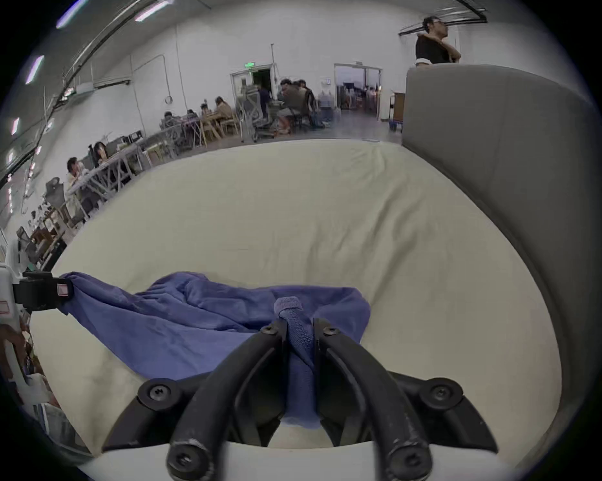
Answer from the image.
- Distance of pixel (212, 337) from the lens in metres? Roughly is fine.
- Roughly 0.2 meters
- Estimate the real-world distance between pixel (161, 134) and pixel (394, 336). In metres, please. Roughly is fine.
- Roughly 3.0 meters
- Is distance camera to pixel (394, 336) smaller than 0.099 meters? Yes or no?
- No
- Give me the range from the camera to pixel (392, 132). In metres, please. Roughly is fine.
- Roughly 4.1 meters
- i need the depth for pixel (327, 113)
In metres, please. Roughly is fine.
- Roughly 4.7 meters
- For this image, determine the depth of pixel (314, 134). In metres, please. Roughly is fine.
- Roughly 3.5 meters
